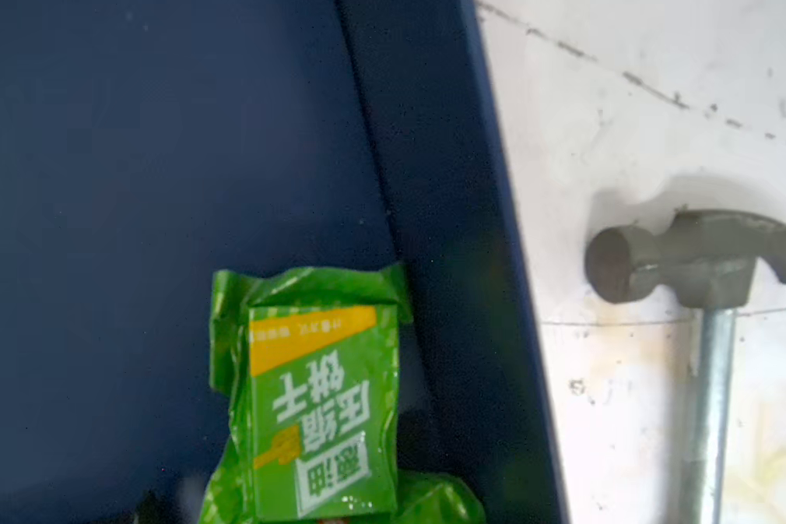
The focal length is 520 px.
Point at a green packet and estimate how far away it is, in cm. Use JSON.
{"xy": [307, 325], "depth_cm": 10.2}
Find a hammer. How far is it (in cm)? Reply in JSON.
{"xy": [701, 257], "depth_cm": 12.4}
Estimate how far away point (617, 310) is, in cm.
14.0
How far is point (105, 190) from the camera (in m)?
0.11
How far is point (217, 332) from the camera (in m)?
0.10
